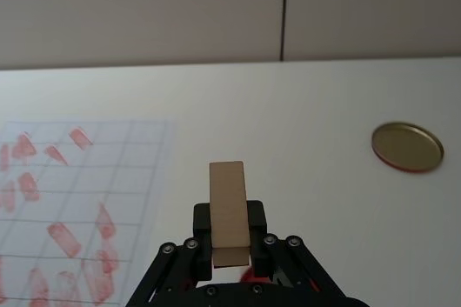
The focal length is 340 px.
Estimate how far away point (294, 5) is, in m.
0.41
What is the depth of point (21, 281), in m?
0.27
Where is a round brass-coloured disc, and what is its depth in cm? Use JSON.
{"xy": [406, 147], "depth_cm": 34.4}
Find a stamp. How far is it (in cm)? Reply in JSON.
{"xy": [227, 203], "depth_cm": 15.9}
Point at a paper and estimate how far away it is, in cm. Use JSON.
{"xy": [129, 163], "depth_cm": 35.3}
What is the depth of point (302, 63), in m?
0.46
